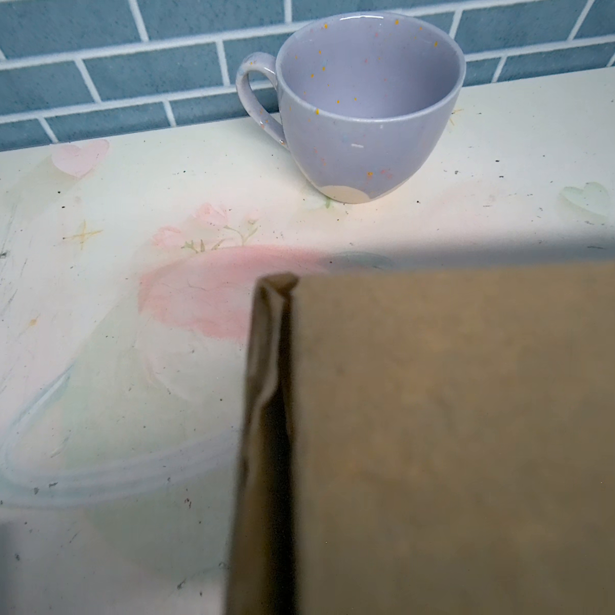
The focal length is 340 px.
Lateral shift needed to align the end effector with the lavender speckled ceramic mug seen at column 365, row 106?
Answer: 66 mm right to line up with the lavender speckled ceramic mug seen at column 365, row 106.
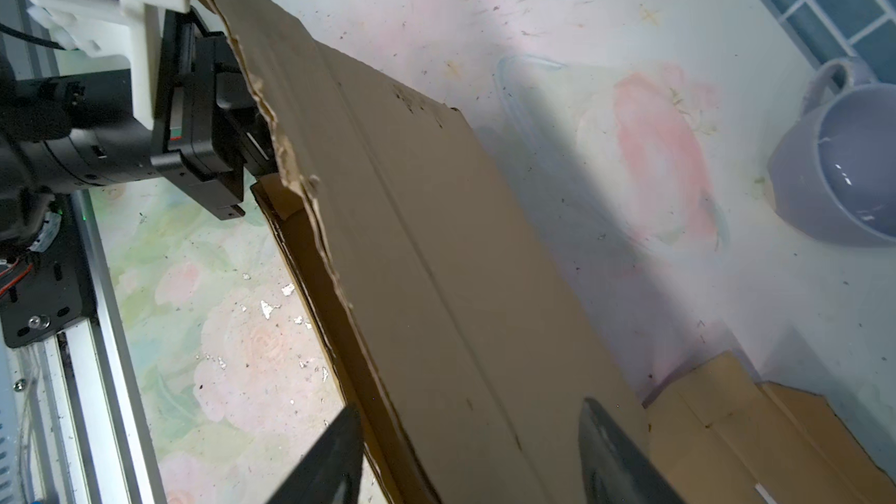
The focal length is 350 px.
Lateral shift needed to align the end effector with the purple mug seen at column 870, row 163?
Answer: 362 mm right to line up with the purple mug seen at column 870, row 163.
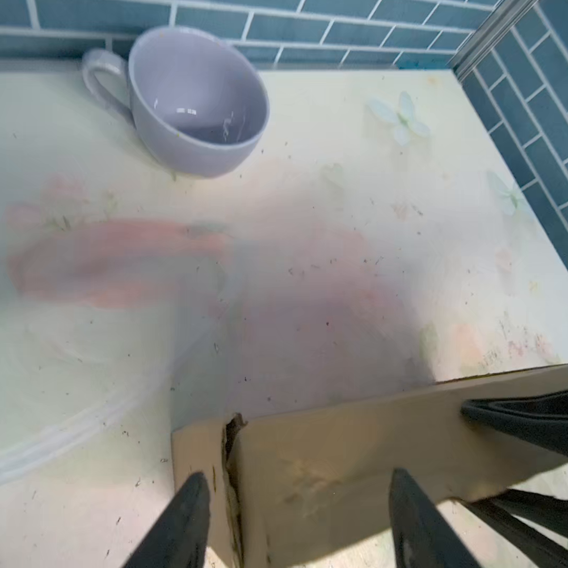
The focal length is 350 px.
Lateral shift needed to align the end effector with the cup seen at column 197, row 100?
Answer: 96 mm left to line up with the cup seen at column 197, row 100.
